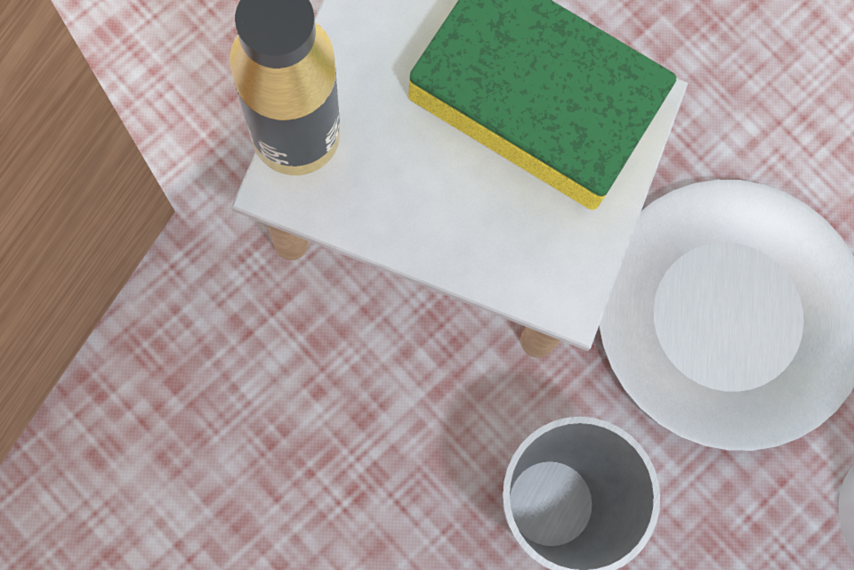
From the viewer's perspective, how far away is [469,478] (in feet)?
2.216

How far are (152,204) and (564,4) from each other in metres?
0.266

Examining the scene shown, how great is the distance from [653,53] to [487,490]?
26.9 cm

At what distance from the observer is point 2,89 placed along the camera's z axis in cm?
43.1

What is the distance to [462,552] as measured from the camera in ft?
2.190

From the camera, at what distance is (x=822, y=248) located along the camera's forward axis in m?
0.696

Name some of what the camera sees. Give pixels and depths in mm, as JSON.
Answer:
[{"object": "sponge", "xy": [542, 91], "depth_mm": 584}, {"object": "plate", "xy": [733, 315], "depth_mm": 696}]

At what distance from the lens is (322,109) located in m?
0.533

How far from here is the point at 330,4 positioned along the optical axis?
62.2 centimetres

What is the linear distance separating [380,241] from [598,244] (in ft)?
0.342

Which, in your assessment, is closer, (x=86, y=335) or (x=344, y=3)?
(x=344, y=3)

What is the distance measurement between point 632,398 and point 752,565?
0.359 ft

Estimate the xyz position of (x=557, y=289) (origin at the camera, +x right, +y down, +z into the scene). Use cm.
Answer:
(6.2, 0.2, 59.7)

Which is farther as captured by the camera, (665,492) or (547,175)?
(665,492)

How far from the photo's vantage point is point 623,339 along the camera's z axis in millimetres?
681

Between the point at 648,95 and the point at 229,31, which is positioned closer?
the point at 648,95

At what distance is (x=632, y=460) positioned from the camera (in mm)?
587

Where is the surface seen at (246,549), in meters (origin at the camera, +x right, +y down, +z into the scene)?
(-0.095, 0.139, 0.663)
